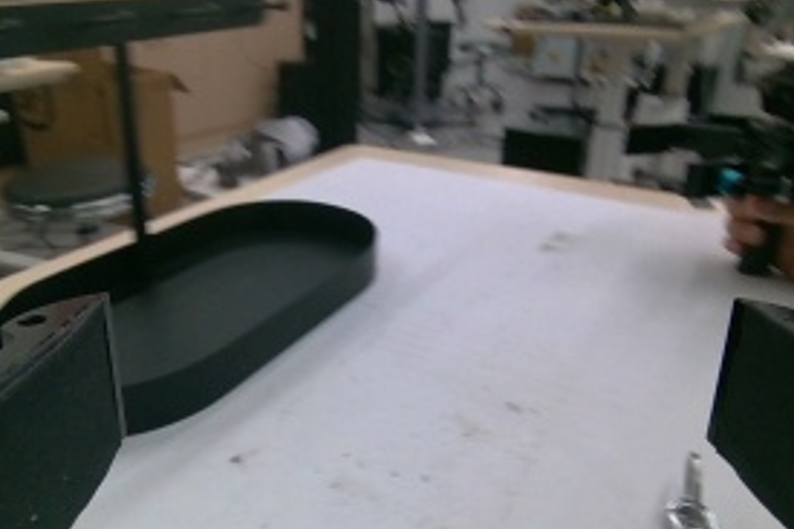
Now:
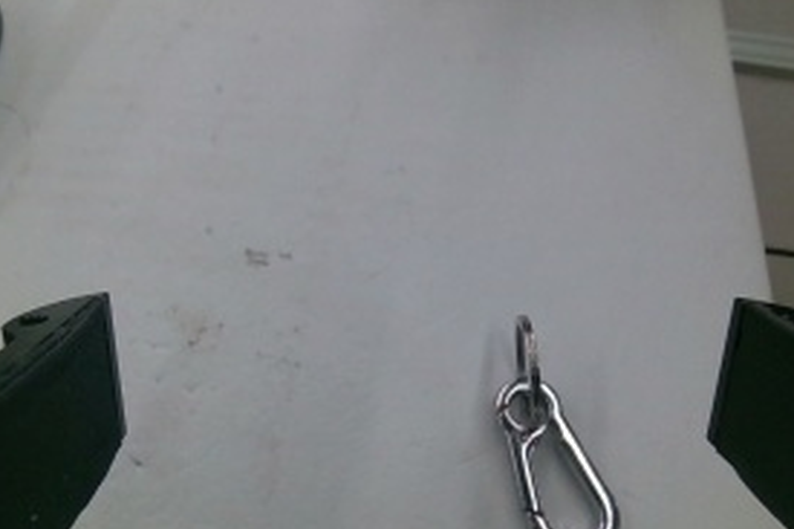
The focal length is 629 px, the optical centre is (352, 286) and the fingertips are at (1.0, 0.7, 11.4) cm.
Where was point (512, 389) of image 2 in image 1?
[679, 503]
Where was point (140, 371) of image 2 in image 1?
[435, 439]
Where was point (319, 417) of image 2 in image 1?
[543, 489]
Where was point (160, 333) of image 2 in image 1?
[448, 425]
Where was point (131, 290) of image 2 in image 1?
[433, 401]
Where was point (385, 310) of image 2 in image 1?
[595, 451]
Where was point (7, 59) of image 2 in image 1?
[377, 288]
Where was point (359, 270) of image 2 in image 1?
[581, 429]
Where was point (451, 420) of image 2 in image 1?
[634, 516]
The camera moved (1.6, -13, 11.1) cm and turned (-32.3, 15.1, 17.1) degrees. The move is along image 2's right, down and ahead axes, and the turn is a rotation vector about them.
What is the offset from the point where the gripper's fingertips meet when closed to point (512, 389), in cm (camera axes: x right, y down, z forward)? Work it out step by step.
Same point in image 1: (679, 503)
Lens distortion: small
With the camera's turn undone = (679, 503) rotated by (32.3, -15.1, -17.1) degrees = (483, 64)
Shift in y = 64 - 389 = -325 px
Pixels from centre = 64 - 286 = -222 px
Depth = (focal length * move down - pixels from centre * move ahead) / shift = (629 * (-13) - (-222) * 11.1) / (-325) = (-8177 - (-2464.2)) / (-325) = -5712.8 / (-325) = 17.6 cm
Right of the camera = (x - centre x) * depth / focal length = (512 - 352) * 17.6 / 629 = 4.5 cm
Down from the camera = (y - centre y) * depth / focal length = (389 - 286) * 17.6 / 629 = 2.9 cm
From the fingertips = (right, down, depth) - fingertips = (4.5, 2.9, 17.6) - (1.0, 0.7, 11.4) = (3.5, 2.2, 6.2) cm
Between the fingers? no
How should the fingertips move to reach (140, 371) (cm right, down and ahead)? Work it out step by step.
Same point in image 1: (435, 439)
Lens distortion: small
With the camera's turn undone = (435, 439) rotated by (32.3, -15.1, -17.1) degrees = (253, 71)
Shift in y = 71 - 371 = -300 px
Pixels from centre = 71 - 286 = -215 px
Depth = (focal length * move down - pixels from centre * move ahead) / shift = (629 * (-13) - (-215) * 11.1) / (-300) = (-8177 - (-2386.5)) / (-300) = -5790.5 / (-300) = 19.3 cm
Right of the camera = (x - centre x) * depth / focal length = (140 - 352) * 19.3 / 629 = -6.5 cm
Down from the camera = (y - centre y) * depth / focal length = (371 - 286) * 19.3 / 629 = 2.6 cm
From the fingertips = (right, down, depth) - fingertips = (-6.5, 2.6, 19.3) - (1.0, 0.7, 11.4) = (-7.5, 1.9, 7.9) cm
Between the fingers? no
